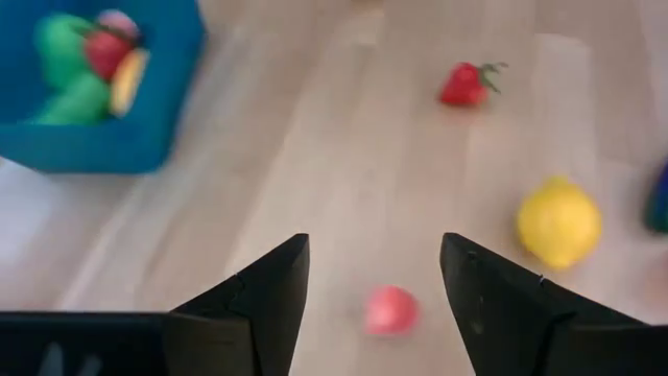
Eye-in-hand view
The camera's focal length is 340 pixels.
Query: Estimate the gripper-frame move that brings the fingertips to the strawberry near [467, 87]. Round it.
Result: right: 9 cm, up: 4 cm and forward: 18 cm
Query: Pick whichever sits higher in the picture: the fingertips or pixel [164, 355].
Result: the fingertips
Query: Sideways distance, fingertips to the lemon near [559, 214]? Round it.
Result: right: 12 cm
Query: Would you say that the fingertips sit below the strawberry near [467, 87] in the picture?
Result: yes
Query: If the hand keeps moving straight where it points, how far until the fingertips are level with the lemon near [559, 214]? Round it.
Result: about 8 cm
